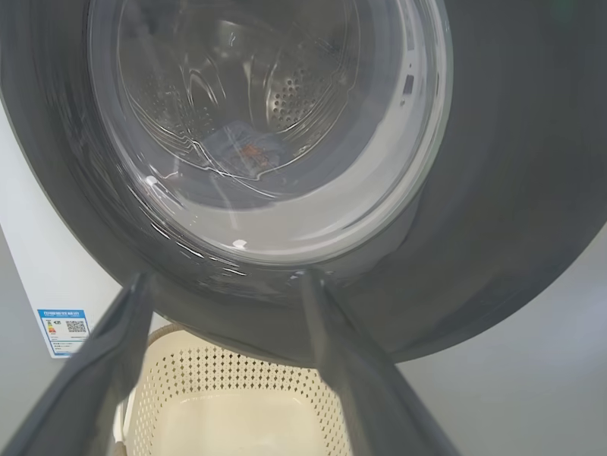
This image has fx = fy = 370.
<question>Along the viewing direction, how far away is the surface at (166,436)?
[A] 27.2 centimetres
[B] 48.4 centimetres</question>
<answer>B</answer>
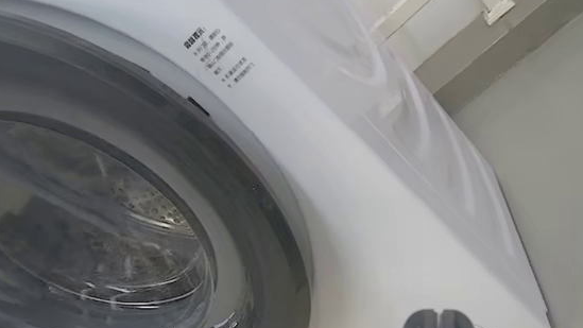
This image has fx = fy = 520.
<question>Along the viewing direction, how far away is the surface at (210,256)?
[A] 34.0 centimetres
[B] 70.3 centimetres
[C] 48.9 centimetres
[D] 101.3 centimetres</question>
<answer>C</answer>
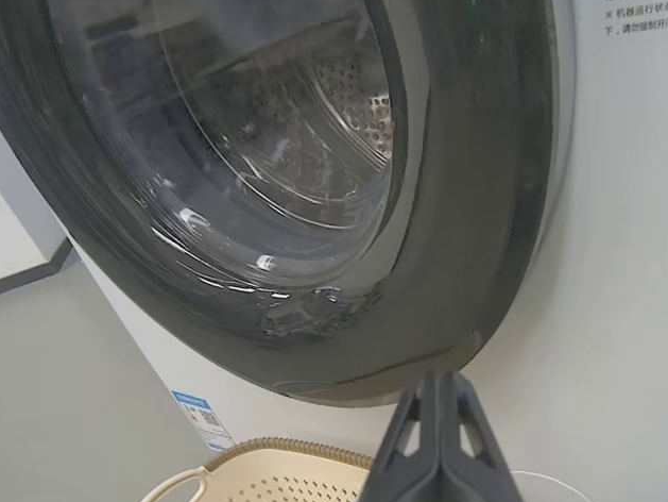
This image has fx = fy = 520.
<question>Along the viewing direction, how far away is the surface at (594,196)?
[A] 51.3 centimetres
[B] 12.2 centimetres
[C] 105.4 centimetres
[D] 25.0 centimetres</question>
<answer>D</answer>
